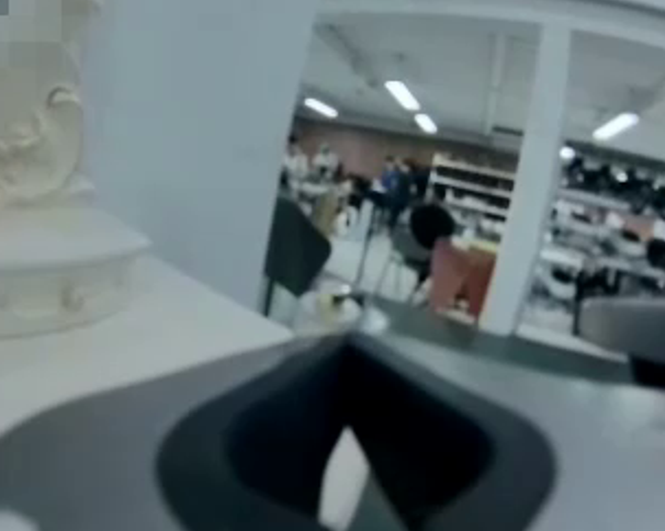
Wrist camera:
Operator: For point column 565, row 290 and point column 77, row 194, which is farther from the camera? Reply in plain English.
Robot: The more distant is point column 565, row 290.
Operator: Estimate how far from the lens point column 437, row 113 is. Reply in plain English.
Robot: Close to 13.6 feet.
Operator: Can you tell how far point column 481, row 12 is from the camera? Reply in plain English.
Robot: 6.1 feet or so.
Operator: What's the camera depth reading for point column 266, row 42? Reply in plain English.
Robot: 1.9 feet.
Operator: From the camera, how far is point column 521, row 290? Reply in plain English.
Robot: Close to 7.3 feet.
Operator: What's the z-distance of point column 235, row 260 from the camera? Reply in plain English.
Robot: 2.6 feet or so.
